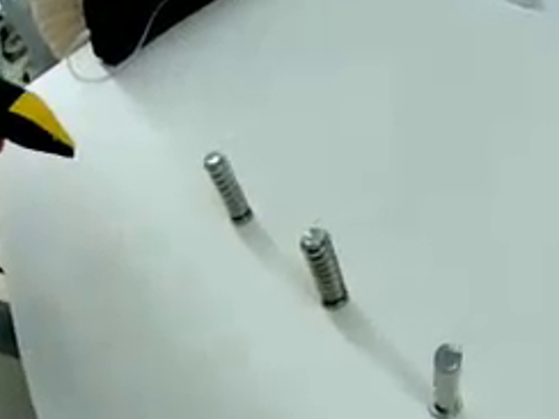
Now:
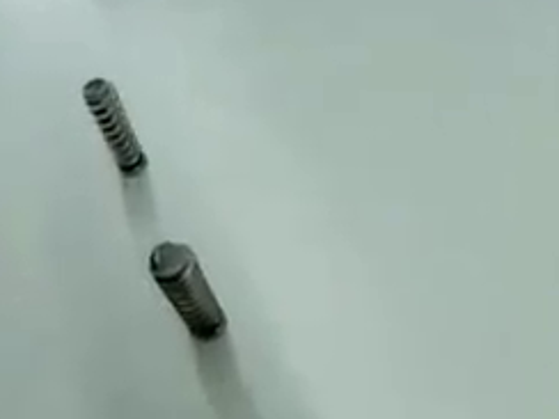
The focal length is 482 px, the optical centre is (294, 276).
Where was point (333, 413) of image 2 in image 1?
[440, 331]
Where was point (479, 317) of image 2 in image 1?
[517, 246]
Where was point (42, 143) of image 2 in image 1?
[156, 221]
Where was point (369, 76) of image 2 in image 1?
[391, 118]
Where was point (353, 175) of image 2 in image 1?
[403, 184]
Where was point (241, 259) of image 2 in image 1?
[345, 255]
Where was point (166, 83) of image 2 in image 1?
[243, 159]
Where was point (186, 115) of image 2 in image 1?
[269, 176]
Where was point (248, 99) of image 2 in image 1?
[310, 155]
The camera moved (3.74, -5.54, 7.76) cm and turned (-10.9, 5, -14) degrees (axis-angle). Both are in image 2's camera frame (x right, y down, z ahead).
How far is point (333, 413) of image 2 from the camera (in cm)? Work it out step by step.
Match in image 1: (440, 331)
Lens distortion: small
Without the rotation = (440, 331) rotated by (10.9, -5, 14) degrees = (388, 267)
Shift in y = 267 - 413 = -146 px
Pixels from centre = 267 - 276 = -9 px
Depth = (focal length * move down - pixels from centre * move ahead) / shift = (482 * (-5.54) - (-9) * 7.76) / (-146) = (-2670.28 - (-69.84)) / (-146) = -2600.44 / (-146) = 17.8 cm
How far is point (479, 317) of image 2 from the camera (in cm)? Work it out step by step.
Match in image 1: (517, 246)
Lens distortion: too large to triangulate
Depth by eye ~ 19.1 cm
